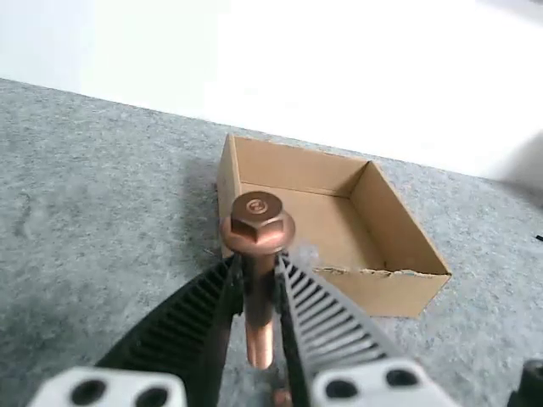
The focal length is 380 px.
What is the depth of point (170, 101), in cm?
44.3
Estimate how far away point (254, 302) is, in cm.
12.8
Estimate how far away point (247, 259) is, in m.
0.120
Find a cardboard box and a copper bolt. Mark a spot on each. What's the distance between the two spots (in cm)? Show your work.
Cardboard box: pixel (377, 256), depth ≈ 34.0 cm
Copper bolt: pixel (257, 231), depth ≈ 11.1 cm
Difference across the image ≈ 10.6 cm
Depth difference = 34.0 - 11.1 = 22.9 cm
Total distance = √(difference across the image² + depth difference²) = √(10.6² + 22.9²) = 25.2 cm
